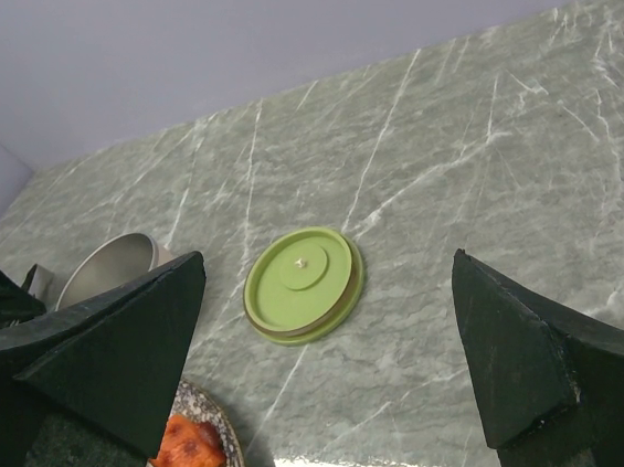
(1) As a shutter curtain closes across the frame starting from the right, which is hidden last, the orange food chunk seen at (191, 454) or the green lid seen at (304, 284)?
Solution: the orange food chunk
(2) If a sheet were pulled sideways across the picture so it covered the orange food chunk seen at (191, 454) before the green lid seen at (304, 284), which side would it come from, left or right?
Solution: left
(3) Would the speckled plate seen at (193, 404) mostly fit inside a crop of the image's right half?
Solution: no
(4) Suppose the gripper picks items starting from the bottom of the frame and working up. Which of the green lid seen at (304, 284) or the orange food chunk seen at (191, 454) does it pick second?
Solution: the green lid
